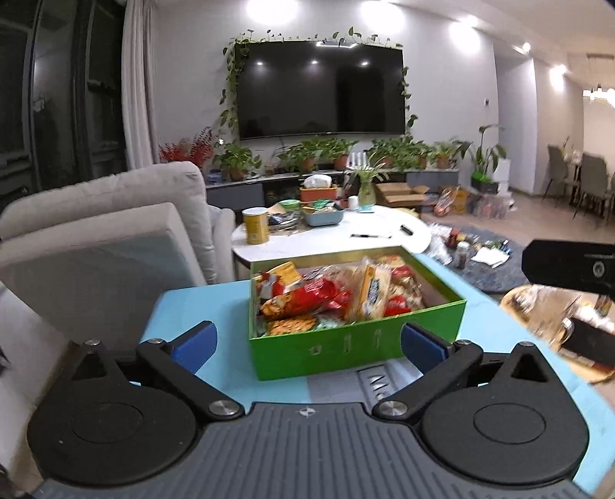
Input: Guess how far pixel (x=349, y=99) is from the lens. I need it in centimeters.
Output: ~231 centimeters
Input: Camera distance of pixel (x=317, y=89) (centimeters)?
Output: ~222 centimeters
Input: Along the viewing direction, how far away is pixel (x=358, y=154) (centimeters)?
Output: ~251 centimeters
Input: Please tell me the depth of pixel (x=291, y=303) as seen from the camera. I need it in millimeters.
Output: ~349 millimeters
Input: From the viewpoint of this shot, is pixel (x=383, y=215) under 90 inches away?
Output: yes
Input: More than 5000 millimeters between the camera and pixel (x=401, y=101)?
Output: no
